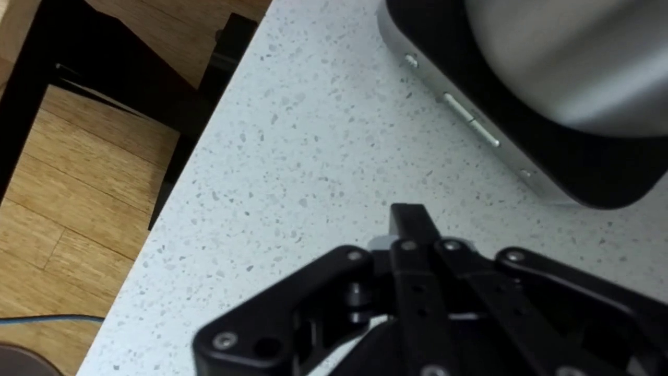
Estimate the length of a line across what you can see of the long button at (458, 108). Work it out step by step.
Physical size ~ 2.0 cm
Edge pixels: (444, 94), (471, 120)
Apparent size = sqrt((471 - 444)**2 + (120 - 94)**2) = 37 px
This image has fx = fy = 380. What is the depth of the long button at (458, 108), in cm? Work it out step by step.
Distance from the camera = focal length * physical size / apparent size = 380 * 2.0 / 37 = 20.5 cm
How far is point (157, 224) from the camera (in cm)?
22.0
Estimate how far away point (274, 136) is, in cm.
22.4
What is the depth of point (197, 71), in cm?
109.3
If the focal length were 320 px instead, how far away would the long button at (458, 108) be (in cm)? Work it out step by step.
Distance from the camera = focal length * physical size / apparent size = 320 * 2.0 / 37 = 17.3 cm
